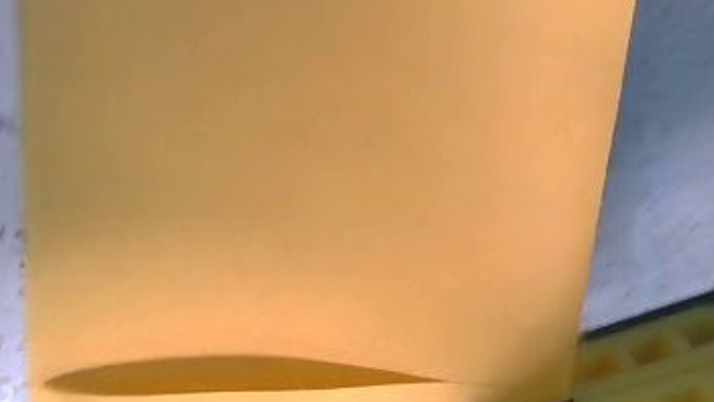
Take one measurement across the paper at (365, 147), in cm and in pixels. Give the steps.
Real span ~ 9.5 cm
Endpoints: (25, 155), (608, 143)
Span in pixels = sqrt((608 - 25)**2 + (155 - 143)**2) = 583 px
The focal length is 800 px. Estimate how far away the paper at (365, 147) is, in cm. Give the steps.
Distance from the camera = focal length * real span / span in pixels = 800 * 9.5 / 583 = 13.0 cm
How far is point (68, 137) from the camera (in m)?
0.122
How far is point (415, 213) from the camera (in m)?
0.135
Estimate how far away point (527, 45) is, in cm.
12.8
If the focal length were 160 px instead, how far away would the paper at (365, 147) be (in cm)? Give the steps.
Distance from the camera = focal length * real span / span in pixels = 160 * 9.5 / 583 = 2.6 cm
